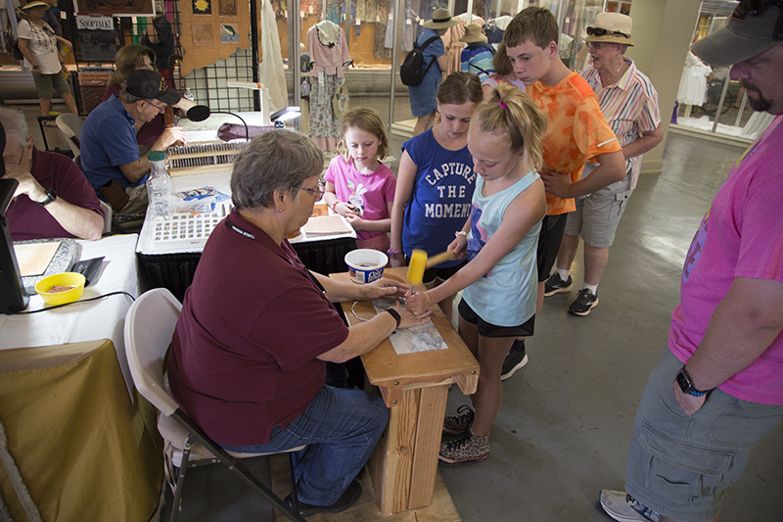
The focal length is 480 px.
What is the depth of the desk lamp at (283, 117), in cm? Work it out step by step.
Edge pixels: (272, 123), (300, 107)
Actual span ~ 19.4 cm
Span in pixels = sqrt((300 - 272)**2 + (123 - 107)**2) = 32 px
Distance = focal length * actual span / span in pixels = 480 * 19.4 / 32 = 291.0 cm
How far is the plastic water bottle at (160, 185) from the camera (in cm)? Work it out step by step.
Edge pixels: (157, 150), (165, 219)
Actual span ~ 36.6 cm
Span in pixels = sqrt((165 - 157)**2 + (219 - 150)**2) = 69 px
Distance = focal length * actual span / span in pixels = 480 * 36.6 / 69 = 254.6 cm
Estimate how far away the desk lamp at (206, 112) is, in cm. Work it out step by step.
Edge pixels: (187, 109), (248, 130)
Actual span ~ 38.2 cm
Span in pixels = sqrt((248 - 187)**2 + (130 - 109)**2) = 65 px
Distance = focal length * actual span / span in pixels = 480 * 38.2 / 65 = 282.1 cm
